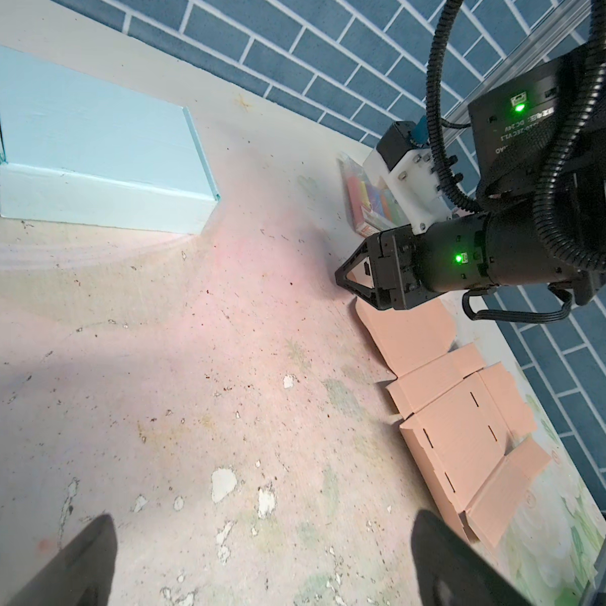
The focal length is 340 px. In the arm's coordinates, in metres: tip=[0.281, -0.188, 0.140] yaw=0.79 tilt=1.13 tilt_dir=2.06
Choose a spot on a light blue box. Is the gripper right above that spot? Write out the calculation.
Light blue box: at (98, 156)
Going straight down, the gripper lands at: (127, 549)
Gap right in the image: about -0.077 m
Gap up in the image: about 0.216 m
Image right, in the arm's axes = (cos(yaw), sin(yaw)) = (cos(0.79), sin(0.79)) = (0.704, 0.710)
Image up, in the arm's axes = (-sin(yaw), cos(yaw)) = (-0.710, 0.704)
Move = gap right * image right + gap up * image up = -0.077 * (0.704, 0.710) + 0.216 * (-0.710, 0.704) = (-0.208, 0.097) m
Target = tip + move = (0.281, -0.188) + (-0.208, 0.097) = (0.073, -0.091) m
Distance to move = sqrt((-0.208)^2 + 0.097^2) = 0.230 m
Lined up (within 0.02 m)? 0.230 >= 0.02, so no
